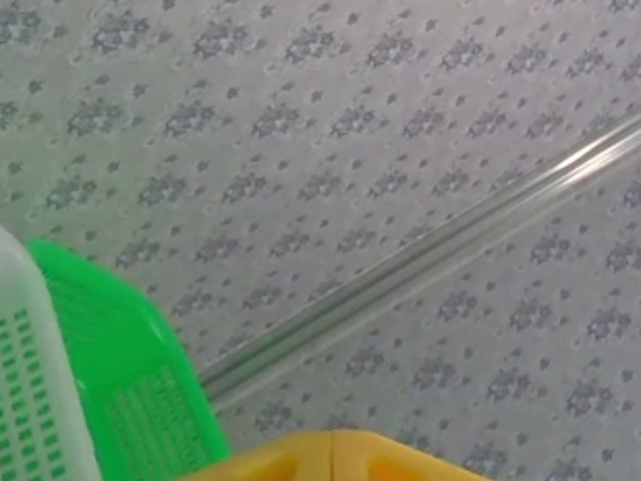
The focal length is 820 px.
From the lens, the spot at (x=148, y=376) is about 30.8 inches away.
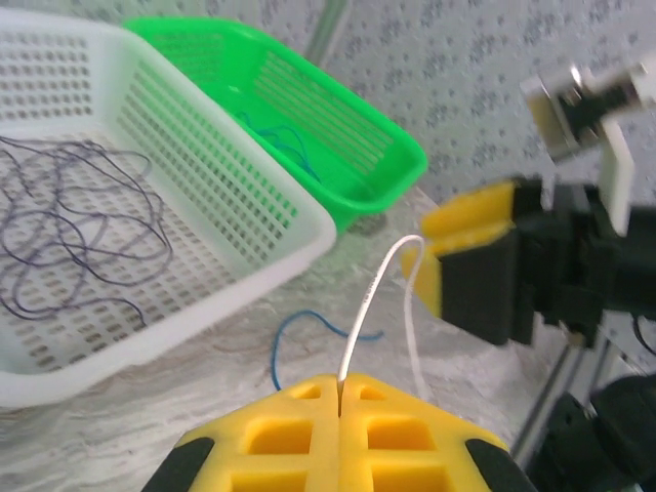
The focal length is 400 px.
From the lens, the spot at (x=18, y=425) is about 9.7 inches away.
